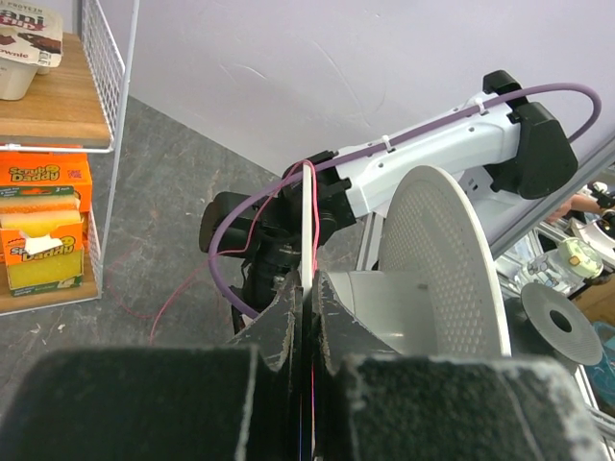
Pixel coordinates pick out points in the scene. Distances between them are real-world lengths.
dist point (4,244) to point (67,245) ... 55 millimeters
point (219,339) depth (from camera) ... 530 millimeters
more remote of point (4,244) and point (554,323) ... point (554,323)
